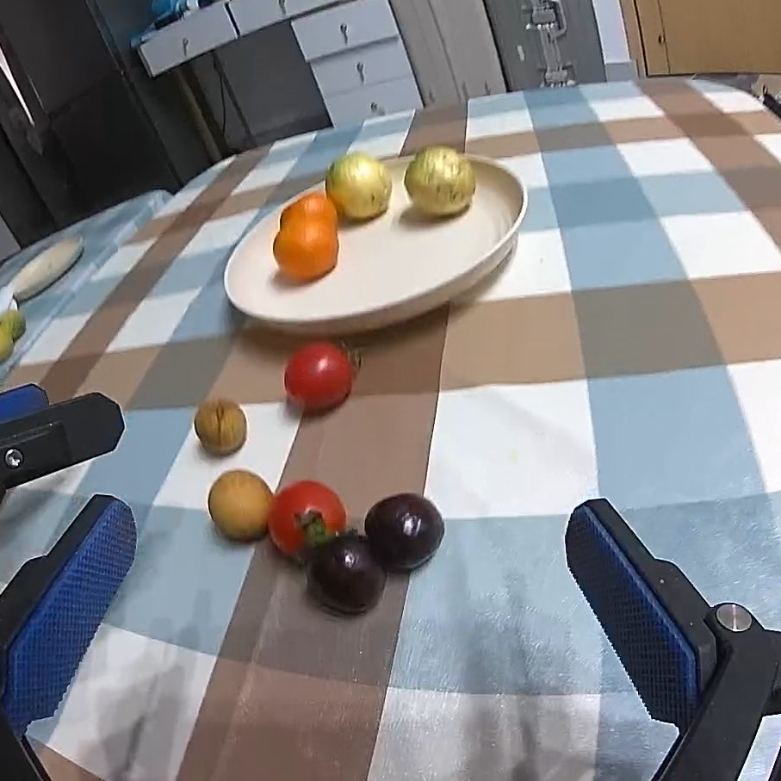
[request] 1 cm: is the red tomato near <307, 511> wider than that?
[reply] yes
